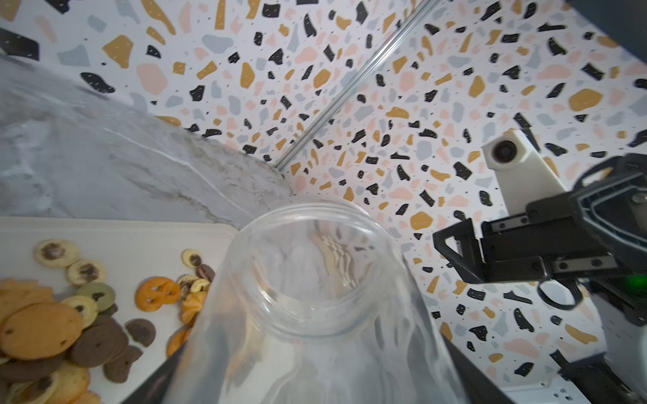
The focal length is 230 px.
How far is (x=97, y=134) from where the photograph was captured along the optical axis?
1.185ft

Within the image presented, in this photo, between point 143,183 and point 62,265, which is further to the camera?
point 143,183

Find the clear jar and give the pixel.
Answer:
(314, 287)

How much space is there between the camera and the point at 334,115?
849 mm

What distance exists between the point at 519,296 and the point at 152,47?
100.2cm

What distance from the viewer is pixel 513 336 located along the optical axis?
60.2 cm

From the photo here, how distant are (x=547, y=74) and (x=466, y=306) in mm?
632

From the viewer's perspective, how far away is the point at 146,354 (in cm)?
23.9

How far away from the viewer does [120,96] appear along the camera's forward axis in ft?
1.477

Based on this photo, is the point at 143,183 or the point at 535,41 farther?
the point at 535,41

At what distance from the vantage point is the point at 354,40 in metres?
0.670

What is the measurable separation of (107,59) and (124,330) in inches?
17.27

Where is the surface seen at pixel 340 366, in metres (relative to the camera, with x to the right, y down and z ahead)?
(0.007, 0.045, 0.070)

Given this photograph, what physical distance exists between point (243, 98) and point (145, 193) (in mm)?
365

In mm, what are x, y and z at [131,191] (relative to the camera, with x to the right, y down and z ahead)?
(-288, -28, 346)

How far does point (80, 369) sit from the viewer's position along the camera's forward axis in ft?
0.610

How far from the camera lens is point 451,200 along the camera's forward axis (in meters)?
0.685
